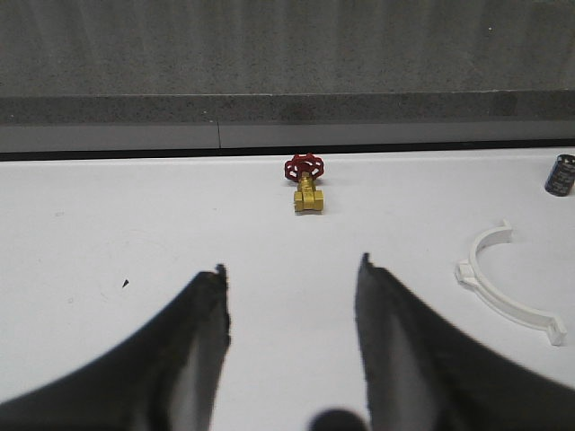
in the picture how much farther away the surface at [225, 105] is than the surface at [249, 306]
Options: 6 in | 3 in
6 in
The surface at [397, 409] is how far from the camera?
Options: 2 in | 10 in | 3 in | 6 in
3 in
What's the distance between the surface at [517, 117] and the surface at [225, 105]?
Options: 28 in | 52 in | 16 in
16 in
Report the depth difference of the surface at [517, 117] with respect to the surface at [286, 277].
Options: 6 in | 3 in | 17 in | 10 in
6 in
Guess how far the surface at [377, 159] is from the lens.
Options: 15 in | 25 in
25 in
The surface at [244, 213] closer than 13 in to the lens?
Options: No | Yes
No
